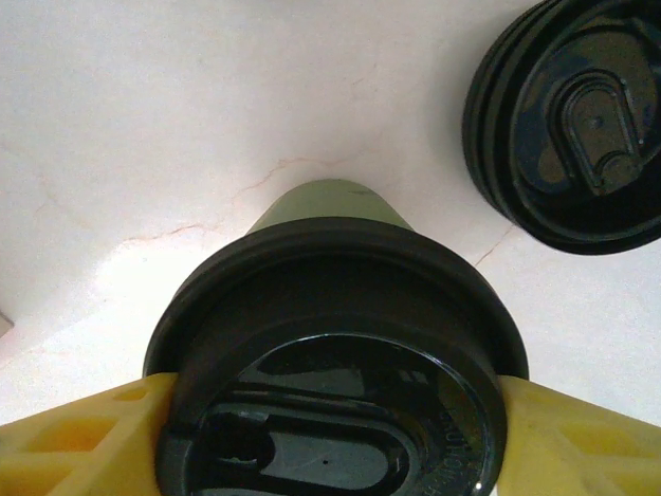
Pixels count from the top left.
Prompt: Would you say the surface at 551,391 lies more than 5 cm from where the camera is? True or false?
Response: True.

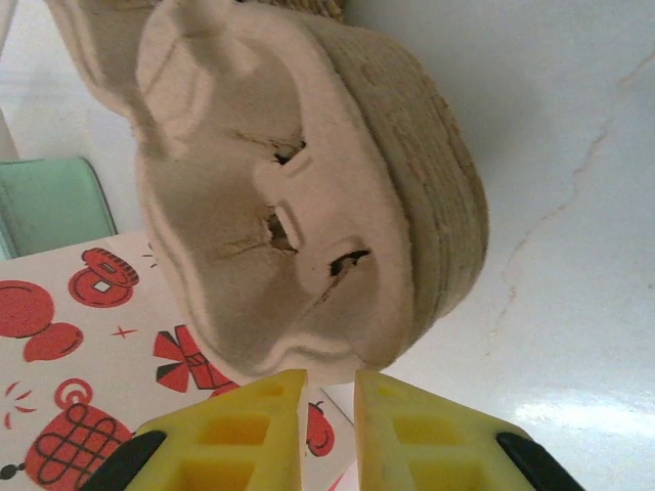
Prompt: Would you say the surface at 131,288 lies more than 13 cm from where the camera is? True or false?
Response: True.

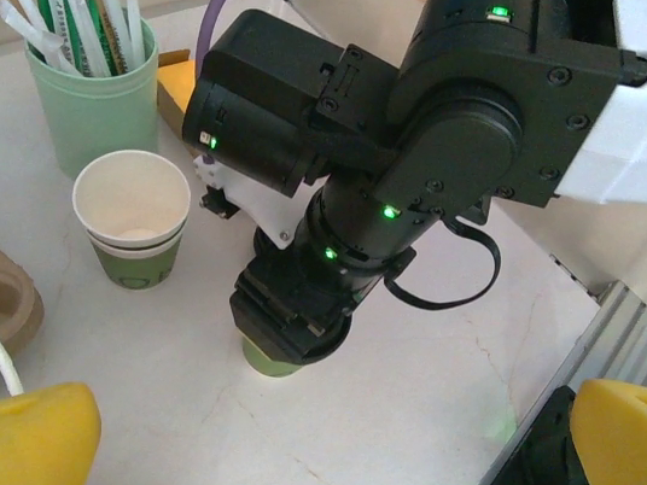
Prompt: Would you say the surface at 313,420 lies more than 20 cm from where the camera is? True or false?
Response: True.

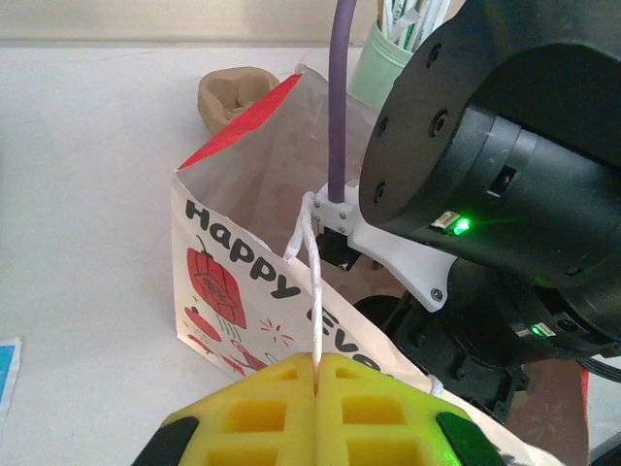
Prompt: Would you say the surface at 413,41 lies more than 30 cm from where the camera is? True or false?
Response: True.

